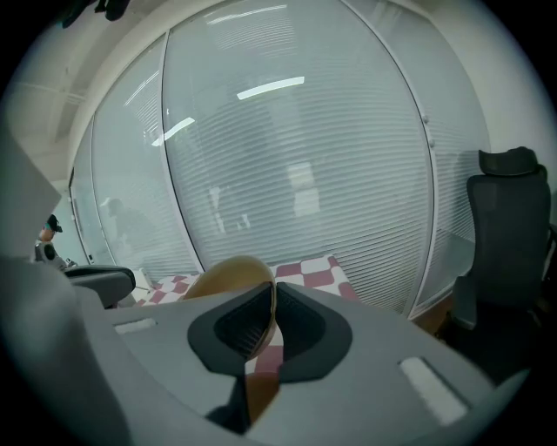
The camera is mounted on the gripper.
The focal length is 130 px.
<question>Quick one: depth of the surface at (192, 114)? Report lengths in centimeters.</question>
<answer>About 37.0 centimeters from the camera.</answer>
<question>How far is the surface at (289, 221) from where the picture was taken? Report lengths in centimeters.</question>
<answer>It's roughly 44.8 centimeters from the lens.</answer>
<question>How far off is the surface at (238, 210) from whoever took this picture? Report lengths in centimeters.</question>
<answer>Approximately 45.5 centimeters.</answer>
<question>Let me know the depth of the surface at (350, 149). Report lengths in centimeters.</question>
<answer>The camera is 36.6 centimeters from the surface at (350, 149).</answer>
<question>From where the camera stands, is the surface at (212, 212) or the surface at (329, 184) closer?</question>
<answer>That's the surface at (329, 184).</answer>
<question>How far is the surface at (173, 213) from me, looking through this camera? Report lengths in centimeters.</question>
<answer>It's about 47.8 centimeters away.</answer>
